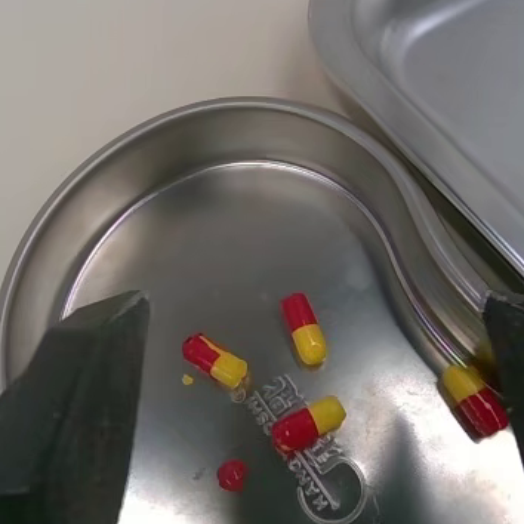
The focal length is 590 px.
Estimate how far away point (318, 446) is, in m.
0.137
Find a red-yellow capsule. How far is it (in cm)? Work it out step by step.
Pixel: (298, 431)
Edges: (274, 441), (344, 409)
Size in pixels = √((344 − 274)² + (441 − 409)²) = 77 px
Real size ≈ 1.8 cm
Depth = focal length × real size / size in pixels = 590 × 1.8 / 77 = 13.8 cm
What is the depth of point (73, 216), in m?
0.153
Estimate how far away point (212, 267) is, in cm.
16.0
